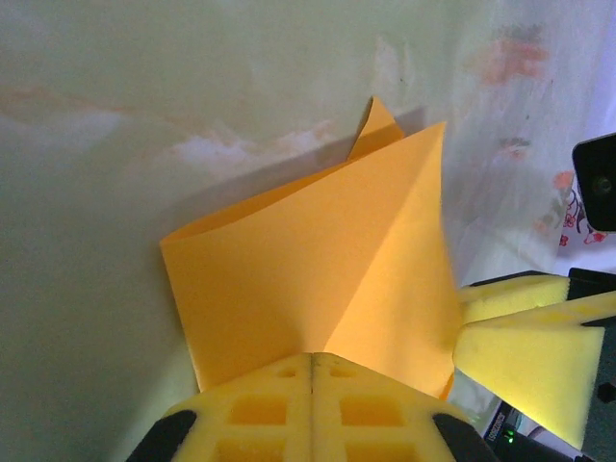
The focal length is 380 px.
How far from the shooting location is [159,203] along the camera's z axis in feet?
0.193

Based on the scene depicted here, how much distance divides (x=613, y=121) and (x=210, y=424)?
0.651m

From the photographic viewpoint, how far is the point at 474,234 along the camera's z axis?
19.6cm

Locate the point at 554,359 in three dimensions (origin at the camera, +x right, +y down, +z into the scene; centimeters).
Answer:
(7.3, 3.8, 11.0)

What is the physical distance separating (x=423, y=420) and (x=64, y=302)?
57 mm

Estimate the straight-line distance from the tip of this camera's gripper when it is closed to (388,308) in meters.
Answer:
0.034

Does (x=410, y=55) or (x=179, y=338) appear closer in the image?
(x=179, y=338)

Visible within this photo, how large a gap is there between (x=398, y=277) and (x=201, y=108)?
82 millimetres

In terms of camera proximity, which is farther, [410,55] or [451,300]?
[451,300]

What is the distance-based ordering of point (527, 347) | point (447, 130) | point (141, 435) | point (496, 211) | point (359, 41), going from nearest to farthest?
point (141, 435), point (359, 41), point (527, 347), point (447, 130), point (496, 211)

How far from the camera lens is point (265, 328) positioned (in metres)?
0.080

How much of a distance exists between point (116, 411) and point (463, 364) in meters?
0.110

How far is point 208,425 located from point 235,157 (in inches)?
1.79

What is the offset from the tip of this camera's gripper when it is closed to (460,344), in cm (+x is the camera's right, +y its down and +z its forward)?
(5.2, 1.0, 3.5)

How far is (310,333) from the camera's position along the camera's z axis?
0.092 metres

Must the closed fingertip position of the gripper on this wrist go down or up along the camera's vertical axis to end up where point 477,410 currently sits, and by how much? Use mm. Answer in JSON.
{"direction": "down", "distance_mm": 118}

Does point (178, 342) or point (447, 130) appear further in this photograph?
point (447, 130)

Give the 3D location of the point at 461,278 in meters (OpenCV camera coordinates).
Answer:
(0.078, 0.024, 0.192)

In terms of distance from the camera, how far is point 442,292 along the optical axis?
0.141 m

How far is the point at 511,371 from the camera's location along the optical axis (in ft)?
0.386

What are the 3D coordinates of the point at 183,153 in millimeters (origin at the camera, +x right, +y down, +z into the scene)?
(-20, -12, 60)

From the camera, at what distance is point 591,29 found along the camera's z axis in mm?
360

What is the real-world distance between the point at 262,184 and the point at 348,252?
0.033 meters

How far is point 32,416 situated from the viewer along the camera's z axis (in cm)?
5.1

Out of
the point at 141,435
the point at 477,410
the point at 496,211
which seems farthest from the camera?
the point at 477,410

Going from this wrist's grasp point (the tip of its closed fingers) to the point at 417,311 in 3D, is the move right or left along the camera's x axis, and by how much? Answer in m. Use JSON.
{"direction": "right", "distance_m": 0.037}

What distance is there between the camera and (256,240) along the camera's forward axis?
7.3 cm
